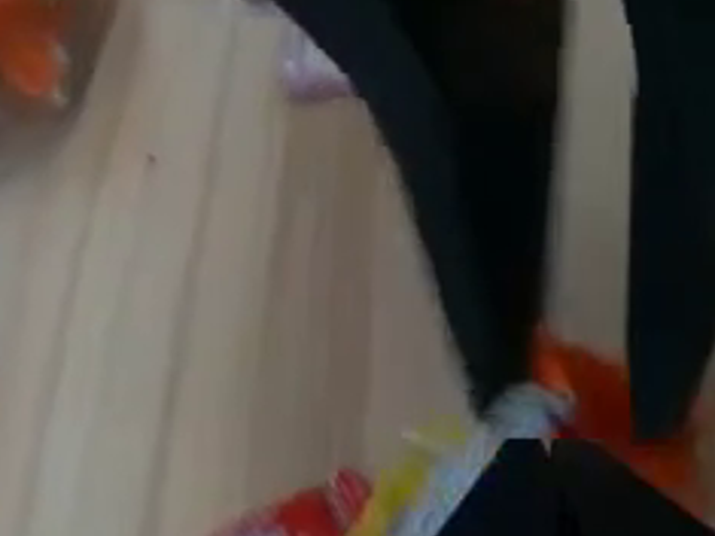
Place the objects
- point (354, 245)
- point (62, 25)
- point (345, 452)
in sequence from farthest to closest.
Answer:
point (62, 25)
point (354, 245)
point (345, 452)

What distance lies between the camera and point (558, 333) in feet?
0.607

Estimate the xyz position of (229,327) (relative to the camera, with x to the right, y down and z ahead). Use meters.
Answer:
(-0.029, 0.014, 0.228)

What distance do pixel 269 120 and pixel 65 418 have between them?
91 millimetres

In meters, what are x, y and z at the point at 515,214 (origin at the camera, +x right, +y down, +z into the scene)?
(0.024, -0.008, 0.150)

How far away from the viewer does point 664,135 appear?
0.392 ft

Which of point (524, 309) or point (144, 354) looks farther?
point (144, 354)

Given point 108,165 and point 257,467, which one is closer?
point 257,467

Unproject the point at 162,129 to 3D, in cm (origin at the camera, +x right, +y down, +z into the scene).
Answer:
(-5.4, -3.8, 28.3)

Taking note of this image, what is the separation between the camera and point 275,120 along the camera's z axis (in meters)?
0.261

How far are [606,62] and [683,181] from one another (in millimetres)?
103

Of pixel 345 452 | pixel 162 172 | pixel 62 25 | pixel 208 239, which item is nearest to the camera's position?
pixel 345 452

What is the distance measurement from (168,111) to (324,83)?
55 mm

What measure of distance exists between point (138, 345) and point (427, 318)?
0.253 ft

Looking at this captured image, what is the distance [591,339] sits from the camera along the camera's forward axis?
181 mm

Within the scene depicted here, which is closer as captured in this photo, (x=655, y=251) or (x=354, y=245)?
(x=655, y=251)

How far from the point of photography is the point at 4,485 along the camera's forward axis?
9.31 inches

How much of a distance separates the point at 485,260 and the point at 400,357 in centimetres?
6.2

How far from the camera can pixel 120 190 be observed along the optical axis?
0.911ft

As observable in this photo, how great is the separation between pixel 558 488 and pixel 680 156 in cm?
5.1

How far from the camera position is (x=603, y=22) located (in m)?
0.223

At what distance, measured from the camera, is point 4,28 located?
0.994 ft

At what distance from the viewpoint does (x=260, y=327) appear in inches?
8.82
